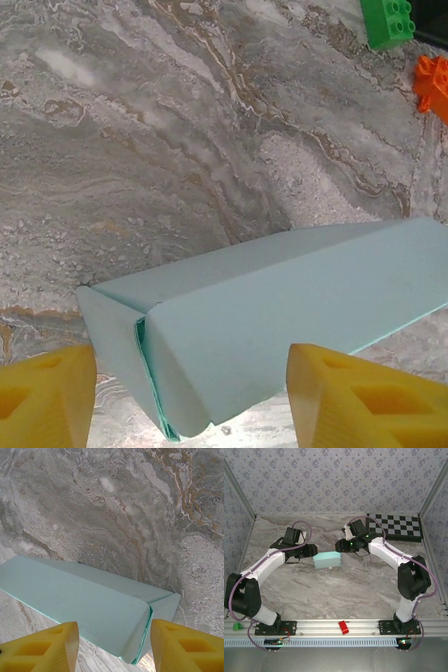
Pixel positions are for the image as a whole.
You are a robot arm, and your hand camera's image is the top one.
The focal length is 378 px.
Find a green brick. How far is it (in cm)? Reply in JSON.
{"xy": [387, 18], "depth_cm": 30.6}
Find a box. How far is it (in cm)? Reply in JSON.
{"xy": [296, 316], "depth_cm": 12.3}
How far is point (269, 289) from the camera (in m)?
0.131
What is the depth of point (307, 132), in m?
0.286
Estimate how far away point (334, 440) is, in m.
0.065
